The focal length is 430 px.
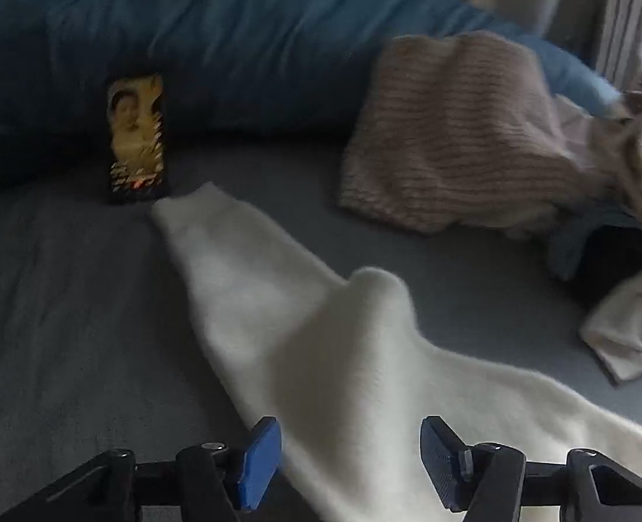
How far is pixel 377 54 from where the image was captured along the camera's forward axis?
53.0 centimetres

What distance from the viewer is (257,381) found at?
308mm

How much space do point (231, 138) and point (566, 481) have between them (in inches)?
22.54

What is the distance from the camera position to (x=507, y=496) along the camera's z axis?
0.068m

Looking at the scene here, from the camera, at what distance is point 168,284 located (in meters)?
0.380

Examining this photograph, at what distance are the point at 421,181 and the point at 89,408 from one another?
386 mm

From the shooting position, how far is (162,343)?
32.9cm

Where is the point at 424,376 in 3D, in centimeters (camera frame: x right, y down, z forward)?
(7.4, 8.2, 30.0)

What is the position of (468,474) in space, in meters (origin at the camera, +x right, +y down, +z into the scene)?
(0.034, 0.049, 0.089)

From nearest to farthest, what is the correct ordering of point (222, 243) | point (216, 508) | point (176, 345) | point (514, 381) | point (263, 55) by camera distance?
point (216, 508), point (514, 381), point (176, 345), point (222, 243), point (263, 55)

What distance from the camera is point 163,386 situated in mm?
299

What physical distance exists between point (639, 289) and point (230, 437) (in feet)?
1.383

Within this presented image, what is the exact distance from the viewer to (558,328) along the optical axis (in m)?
0.371

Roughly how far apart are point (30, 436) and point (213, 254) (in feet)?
0.766

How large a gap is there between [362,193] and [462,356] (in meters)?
0.228

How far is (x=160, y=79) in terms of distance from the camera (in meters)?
0.479

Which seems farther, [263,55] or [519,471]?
[263,55]

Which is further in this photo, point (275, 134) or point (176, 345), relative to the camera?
point (275, 134)

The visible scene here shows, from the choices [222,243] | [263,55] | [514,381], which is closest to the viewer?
[514,381]

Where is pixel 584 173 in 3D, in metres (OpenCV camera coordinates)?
(0.302, -0.112, 0.439)

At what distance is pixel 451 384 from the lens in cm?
29.2

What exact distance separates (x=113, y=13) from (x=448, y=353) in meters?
0.538
